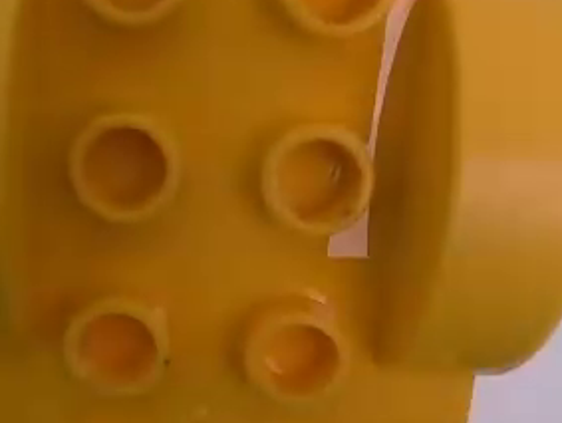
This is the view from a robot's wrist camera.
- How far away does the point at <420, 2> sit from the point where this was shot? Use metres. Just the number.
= 0.072
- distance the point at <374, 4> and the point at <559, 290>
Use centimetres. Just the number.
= 2.8
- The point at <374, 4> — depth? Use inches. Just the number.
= 2.7
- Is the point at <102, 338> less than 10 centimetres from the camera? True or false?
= true
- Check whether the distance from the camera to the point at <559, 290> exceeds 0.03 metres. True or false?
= true
